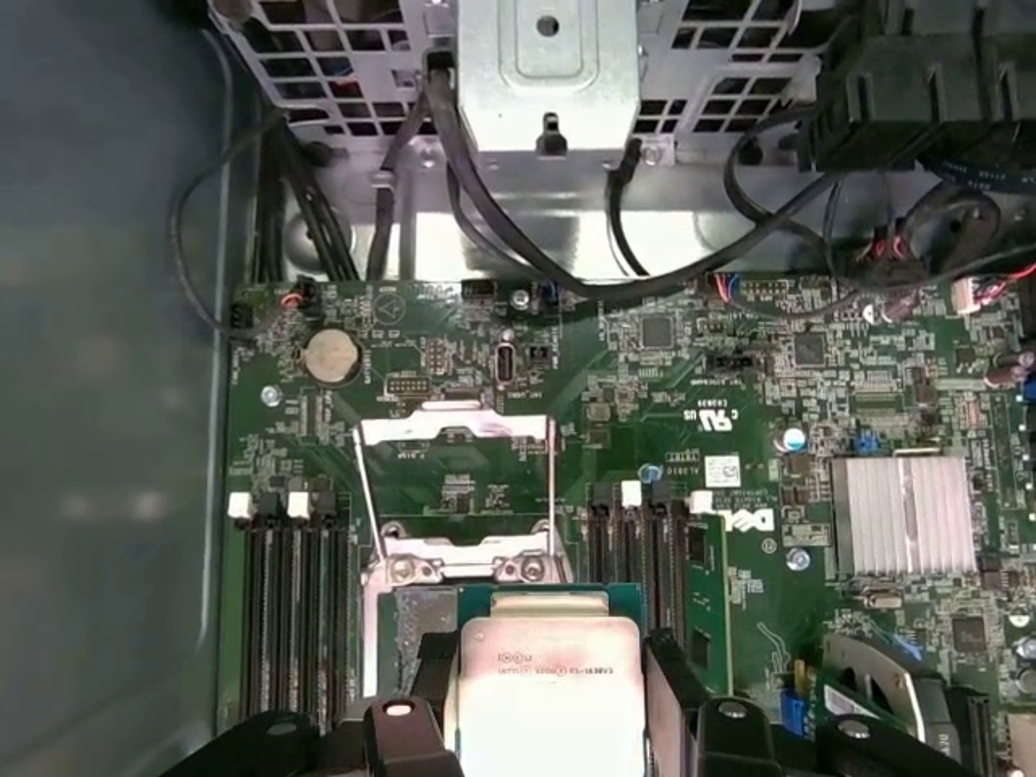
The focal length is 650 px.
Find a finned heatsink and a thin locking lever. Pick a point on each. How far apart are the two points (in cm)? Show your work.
Finned heatsink: pixel (887, 515), depth ~ 22.6 cm
Thin locking lever: pixel (369, 501), depth ~ 22.9 cm
Gap across the image ~ 18.4 cm
Depth gap = 22.9 - 22.6 = 0.3 cm
Straight-line distance = sqrt(gap across the image**2 + depth gap**2) = sqrt(18.4**2 + 0.3**2) = 18.4 cm
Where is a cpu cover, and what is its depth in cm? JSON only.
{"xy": [452, 424], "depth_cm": 23.8}
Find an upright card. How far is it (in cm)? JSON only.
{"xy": [706, 590], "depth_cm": 21.1}
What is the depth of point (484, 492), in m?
0.237
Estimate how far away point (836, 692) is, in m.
0.195
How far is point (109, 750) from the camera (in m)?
0.172
